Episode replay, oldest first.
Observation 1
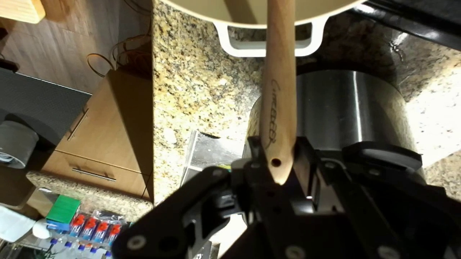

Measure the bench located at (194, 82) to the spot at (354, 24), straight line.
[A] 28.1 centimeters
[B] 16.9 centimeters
A
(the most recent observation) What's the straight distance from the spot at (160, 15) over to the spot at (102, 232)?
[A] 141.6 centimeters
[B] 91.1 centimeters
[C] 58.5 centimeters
A
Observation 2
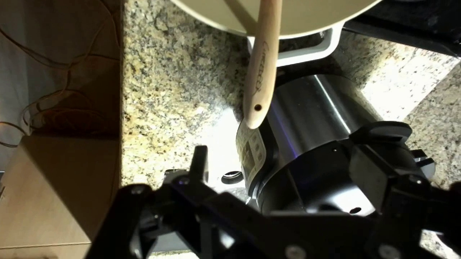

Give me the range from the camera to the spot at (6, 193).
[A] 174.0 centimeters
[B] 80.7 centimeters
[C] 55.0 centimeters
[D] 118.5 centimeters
D
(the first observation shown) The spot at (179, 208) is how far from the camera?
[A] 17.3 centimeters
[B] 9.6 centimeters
B
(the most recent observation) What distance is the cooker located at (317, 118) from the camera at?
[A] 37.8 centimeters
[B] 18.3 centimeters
A
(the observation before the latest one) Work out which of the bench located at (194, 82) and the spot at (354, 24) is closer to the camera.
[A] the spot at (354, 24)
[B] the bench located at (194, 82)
A
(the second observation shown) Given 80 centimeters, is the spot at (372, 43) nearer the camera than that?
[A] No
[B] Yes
B
